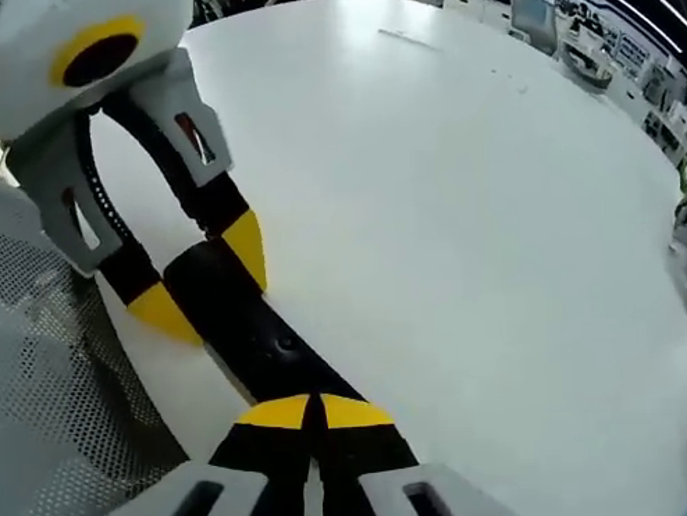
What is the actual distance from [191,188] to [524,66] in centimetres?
69.5

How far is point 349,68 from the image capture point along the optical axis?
326mm

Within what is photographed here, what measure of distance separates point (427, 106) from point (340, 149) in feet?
0.434

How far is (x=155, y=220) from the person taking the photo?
18.8 cm

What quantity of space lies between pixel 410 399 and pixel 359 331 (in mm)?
47

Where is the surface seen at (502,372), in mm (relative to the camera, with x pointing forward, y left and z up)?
(144, -95, -66)

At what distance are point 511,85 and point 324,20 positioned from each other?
419 millimetres

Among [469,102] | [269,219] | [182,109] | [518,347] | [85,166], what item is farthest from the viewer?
[469,102]

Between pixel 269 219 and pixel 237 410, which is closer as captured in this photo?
pixel 237 410

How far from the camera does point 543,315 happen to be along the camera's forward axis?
16.3 centimetres

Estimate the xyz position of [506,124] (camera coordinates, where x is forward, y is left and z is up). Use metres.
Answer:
(0.279, -0.196, 0.155)

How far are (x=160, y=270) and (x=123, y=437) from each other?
0.369 feet

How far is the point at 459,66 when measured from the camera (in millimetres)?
368

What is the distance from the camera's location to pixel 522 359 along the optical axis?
148 millimetres

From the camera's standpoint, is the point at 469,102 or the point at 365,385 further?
the point at 469,102

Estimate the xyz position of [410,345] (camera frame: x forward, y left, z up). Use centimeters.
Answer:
(15.2, -3.7, -4.7)

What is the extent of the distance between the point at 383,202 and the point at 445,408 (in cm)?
13.9

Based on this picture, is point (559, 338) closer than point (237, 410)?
No

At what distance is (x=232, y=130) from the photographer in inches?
9.68

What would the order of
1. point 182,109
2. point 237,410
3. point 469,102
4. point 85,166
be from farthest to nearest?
point 469,102 → point 237,410 → point 182,109 → point 85,166

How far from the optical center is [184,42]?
461 mm

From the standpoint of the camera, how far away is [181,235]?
181 millimetres

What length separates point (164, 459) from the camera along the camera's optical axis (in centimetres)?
10.7
